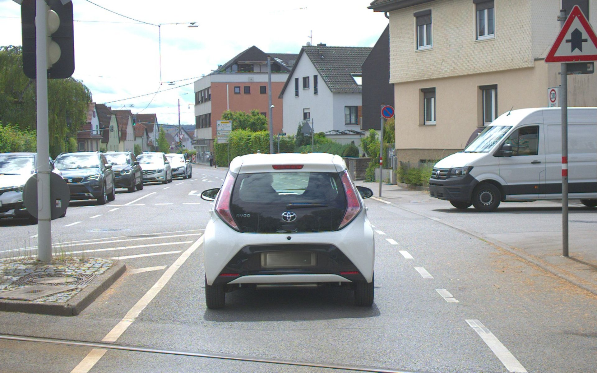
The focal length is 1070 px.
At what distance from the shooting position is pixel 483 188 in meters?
25.4

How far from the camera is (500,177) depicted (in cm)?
2544

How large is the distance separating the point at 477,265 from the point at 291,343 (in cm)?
586

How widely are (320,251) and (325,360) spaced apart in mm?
1665

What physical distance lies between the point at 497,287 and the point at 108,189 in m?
21.1

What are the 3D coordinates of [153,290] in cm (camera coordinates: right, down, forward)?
(-156, 117, 1158)

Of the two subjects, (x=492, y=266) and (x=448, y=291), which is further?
(x=492, y=266)

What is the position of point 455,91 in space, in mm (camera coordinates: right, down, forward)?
(5672, -3253, 38073)

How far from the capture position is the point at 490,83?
36.1m

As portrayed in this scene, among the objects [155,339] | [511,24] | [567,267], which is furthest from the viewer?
[511,24]

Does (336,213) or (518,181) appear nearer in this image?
(336,213)

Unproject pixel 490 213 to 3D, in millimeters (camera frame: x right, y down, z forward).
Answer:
(4645, 728, 25512)

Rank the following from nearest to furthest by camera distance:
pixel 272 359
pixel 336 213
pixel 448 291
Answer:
pixel 272 359 → pixel 336 213 → pixel 448 291

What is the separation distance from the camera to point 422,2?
38901mm

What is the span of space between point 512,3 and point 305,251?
1062 inches

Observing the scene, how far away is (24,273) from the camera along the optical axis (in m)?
12.1

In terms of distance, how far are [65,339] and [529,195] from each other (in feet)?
60.6

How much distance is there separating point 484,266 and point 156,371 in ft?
23.7

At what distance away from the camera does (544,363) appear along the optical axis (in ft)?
25.3

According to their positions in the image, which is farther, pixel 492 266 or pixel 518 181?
pixel 518 181

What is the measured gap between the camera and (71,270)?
12.3 m

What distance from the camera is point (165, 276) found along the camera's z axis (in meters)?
12.6

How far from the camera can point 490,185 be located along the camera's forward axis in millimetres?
25826
